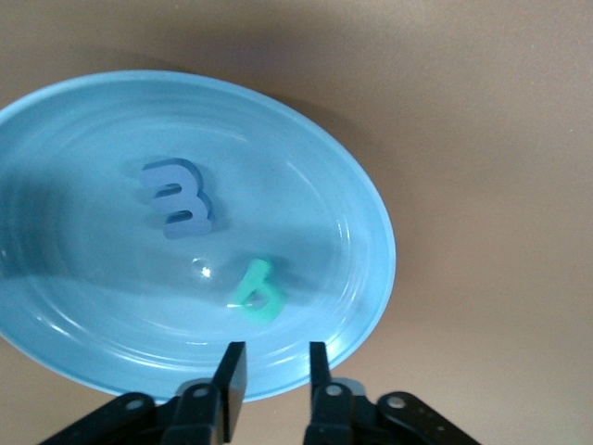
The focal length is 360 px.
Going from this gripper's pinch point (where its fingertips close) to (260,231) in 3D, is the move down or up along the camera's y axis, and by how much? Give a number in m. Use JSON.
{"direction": "up", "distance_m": 0.060}

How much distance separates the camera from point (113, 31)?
13.1 cm

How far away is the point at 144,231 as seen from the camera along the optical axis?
0.569 ft

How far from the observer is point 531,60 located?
149mm

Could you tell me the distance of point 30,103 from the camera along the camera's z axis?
119mm

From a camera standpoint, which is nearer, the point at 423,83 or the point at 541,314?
the point at 423,83

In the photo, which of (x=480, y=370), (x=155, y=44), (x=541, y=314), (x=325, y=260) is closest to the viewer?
(x=155, y=44)

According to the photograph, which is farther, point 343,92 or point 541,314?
point 541,314

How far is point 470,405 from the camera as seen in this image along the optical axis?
0.302m

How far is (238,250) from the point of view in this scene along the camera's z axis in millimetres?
185

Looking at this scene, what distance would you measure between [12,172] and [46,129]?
0.085 ft

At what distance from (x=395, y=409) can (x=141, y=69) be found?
0.489ft

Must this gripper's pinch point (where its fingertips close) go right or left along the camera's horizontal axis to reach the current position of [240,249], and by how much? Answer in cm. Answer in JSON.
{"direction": "left", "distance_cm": 2.0}

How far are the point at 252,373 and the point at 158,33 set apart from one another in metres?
0.188

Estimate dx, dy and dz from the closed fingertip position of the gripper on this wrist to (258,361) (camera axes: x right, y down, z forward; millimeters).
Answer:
(-15, 22, 59)

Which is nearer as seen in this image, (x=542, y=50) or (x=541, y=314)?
(x=542, y=50)

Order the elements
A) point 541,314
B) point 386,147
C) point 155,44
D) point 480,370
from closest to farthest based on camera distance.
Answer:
point 155,44
point 386,147
point 541,314
point 480,370

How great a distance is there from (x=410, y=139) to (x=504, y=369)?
216 mm

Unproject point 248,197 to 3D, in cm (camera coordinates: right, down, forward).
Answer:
(-2.4, -1.3, 16.8)

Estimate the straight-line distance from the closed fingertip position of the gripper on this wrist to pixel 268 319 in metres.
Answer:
0.046

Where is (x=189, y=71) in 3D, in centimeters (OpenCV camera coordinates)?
(-4.3, -6.1, 14.0)

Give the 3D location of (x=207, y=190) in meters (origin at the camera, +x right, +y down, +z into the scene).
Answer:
(-0.042, -0.017, 0.165)

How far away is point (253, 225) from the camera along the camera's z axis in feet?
0.581

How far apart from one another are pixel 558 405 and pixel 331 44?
361 millimetres

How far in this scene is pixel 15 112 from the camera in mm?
120

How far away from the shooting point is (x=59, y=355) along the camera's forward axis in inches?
7.63

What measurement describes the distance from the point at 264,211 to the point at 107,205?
7.2 cm
